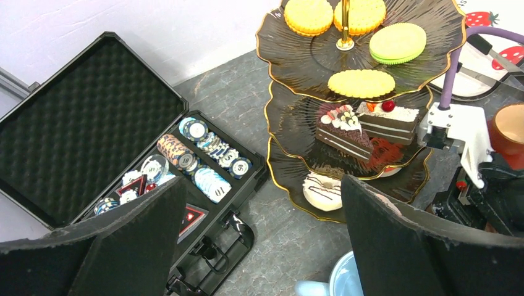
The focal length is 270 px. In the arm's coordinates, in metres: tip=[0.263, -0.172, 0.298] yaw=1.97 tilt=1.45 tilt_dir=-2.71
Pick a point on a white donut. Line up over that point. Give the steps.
White donut: at (323, 190)
Going straight down, the gripper lands at: (318, 263)
Error right in the image ≈ 0.022 m
Error up in the image ≈ 0.089 m
Image right, in the arm's axes = (cos(yaw), sin(yaw)) = (cos(1.97), sin(1.97)) = (-0.389, 0.921)
Image up, in the arm's axes = (-sin(yaw), cos(yaw)) = (-0.921, -0.389)
Move = error right * image right + error up * image up = 0.022 * (-0.389, 0.921) + 0.089 * (-0.921, -0.389) = (-0.091, -0.014) m
New position = tip + move = (0.263, -0.172) + (-0.091, -0.014) = (0.172, -0.186) m
Distance to move = sqrt((-0.091)^2 + (-0.014)^2) = 0.092 m
Lined up already (within 0.02 m)? 0.092 >= 0.02, so no
